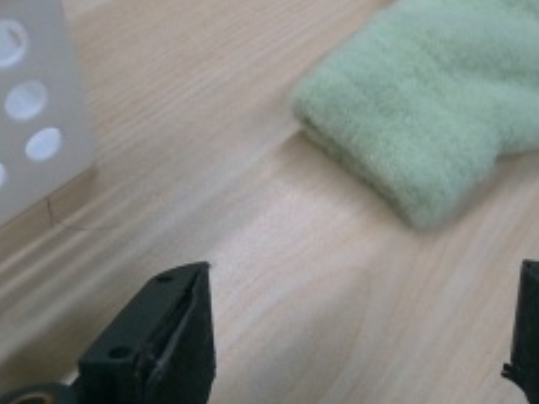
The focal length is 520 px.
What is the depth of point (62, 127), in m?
0.122
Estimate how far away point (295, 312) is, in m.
0.140
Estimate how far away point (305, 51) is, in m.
0.185
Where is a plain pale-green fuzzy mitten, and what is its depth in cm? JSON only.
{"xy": [445, 91], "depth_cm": 15.8}
